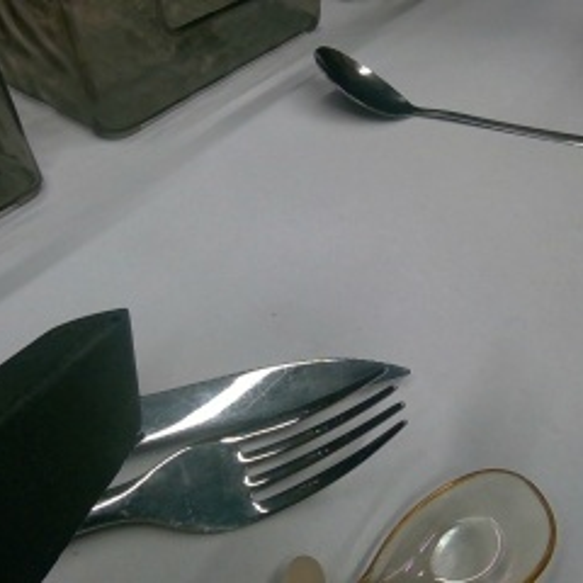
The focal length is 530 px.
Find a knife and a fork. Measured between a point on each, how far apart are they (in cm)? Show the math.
Knife: at (193, 414), depth: about 13.8 cm
Fork: at (207, 491), depth: about 12.6 cm
Offset in the image plane: about 1.7 cm
Depth offset = 13.8 - 12.6 = 1.2 cm
Total distance = sqrt(offset in the image plane^2 + depth offset^2) = sqrt(1.7^2 + 1.2^2) = 2.1 cm
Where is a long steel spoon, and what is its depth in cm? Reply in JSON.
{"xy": [353, 78], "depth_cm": 23.3}
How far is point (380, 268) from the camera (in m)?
0.183
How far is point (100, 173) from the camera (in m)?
0.200
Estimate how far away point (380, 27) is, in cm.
30.5
